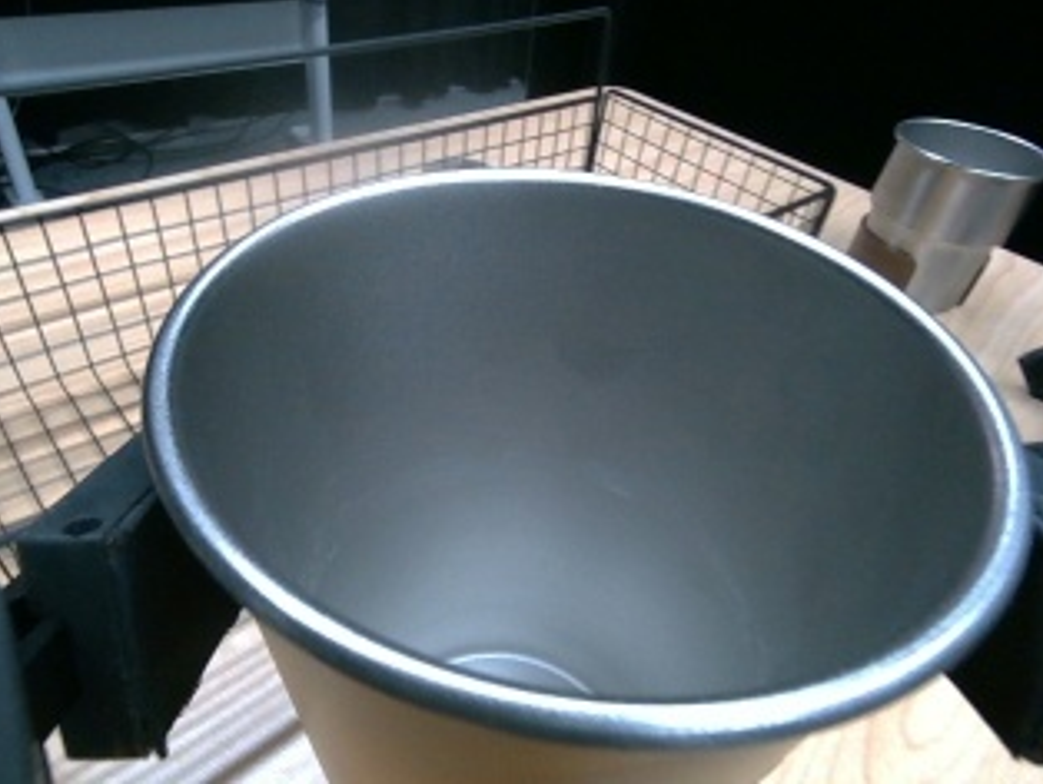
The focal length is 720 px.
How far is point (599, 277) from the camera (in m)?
0.100
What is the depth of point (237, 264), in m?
0.075
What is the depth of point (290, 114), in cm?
215.0
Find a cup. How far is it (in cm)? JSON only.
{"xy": [572, 486], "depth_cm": 12.1}
